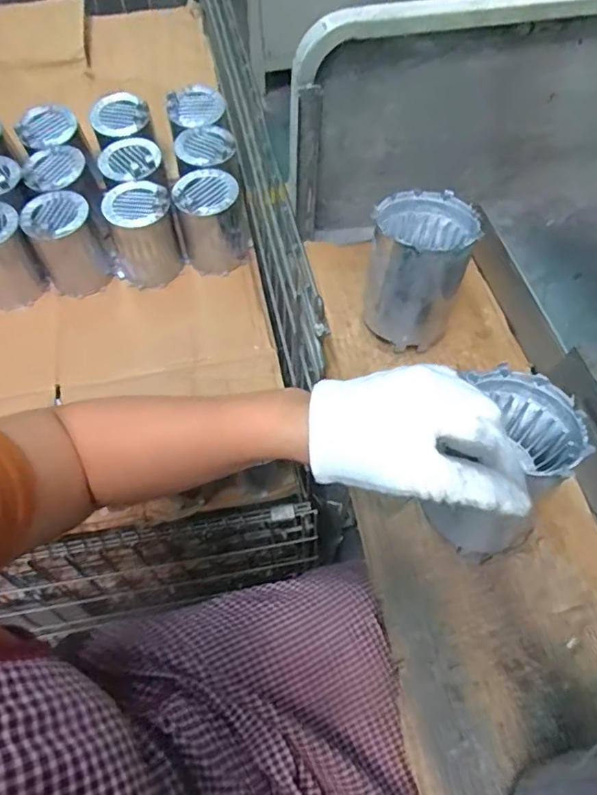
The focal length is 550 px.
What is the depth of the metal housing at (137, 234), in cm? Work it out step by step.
Endpoints: (130, 181), (156, 287)
Physical size ≈ 15.3 cm
Size in pixels = √((156 - 130)² + (287 - 181)²) = 109 px
Depth = focal length · physical size / size in pixels = 550 · 15.3 / 109 = 77.2 cm
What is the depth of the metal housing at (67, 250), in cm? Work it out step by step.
Endpoints: (45, 193), (87, 295)
Physical size ≈ 15.4 cm
Size in pixels = √((87 - 45)² + (295 - 193)²) = 110 px
Depth = focal length · physical size / size in pixels = 550 · 15.4 / 110 = 77.0 cm
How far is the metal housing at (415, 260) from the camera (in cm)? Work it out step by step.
Endpoints: (419, 190), (419, 351)
Physical size ≈ 15.8 cm
Size in pixels = 351 - 190 = 161 px
Depth = focal length · physical size / size in pixels = 550 · 15.8 / 161 = 54.0 cm
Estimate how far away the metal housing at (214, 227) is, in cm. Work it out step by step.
Endpoints: (199, 169), (228, 272)
Physical size ≈ 15.4 cm
Size in pixels = √((228 - 199)² + (272 - 169)²) = 107 px
Depth = focal length · physical size / size in pixels = 550 · 15.4 / 107 = 79.2 cm
